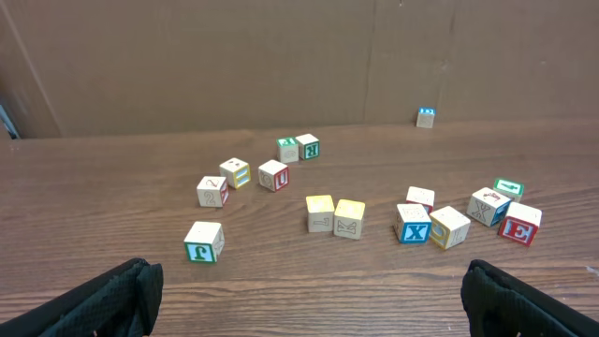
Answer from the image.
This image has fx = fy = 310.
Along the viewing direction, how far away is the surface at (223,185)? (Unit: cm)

Depth: 39.5 cm.

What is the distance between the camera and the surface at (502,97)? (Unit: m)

Maybe 0.608 m.

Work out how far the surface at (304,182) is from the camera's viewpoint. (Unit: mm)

Around 445 mm.

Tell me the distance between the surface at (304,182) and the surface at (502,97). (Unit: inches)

Around 18.2 in, point to point.

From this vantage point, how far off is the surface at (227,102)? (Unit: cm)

60.5 cm, roughly.

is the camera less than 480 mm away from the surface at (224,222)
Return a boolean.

True

